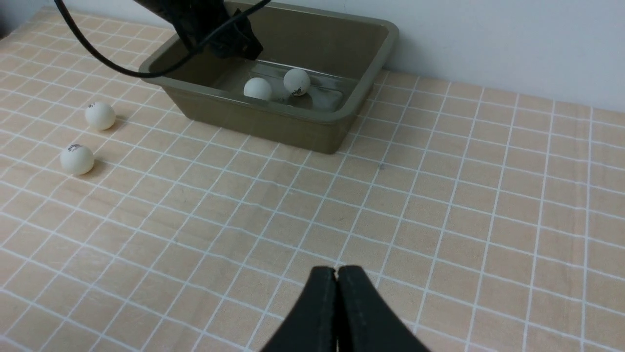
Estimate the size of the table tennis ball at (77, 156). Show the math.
Real span ≈ 3.9 cm
Edges: (71, 173), (82, 145)
Span in pixels = √((82 - 71)² + (173 - 145)²) = 30 px
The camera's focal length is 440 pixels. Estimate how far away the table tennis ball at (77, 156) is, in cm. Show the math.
Distance = focal length · real span / span in pixels = 440 · 3.9 / 30 = 57.2 cm
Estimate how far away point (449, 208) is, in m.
0.52
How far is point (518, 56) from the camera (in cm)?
60.9
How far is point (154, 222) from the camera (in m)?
0.53
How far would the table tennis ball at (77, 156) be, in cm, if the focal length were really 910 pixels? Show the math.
Distance = focal length · real span / span in pixels = 910 · 3.9 / 30 = 118.3 cm
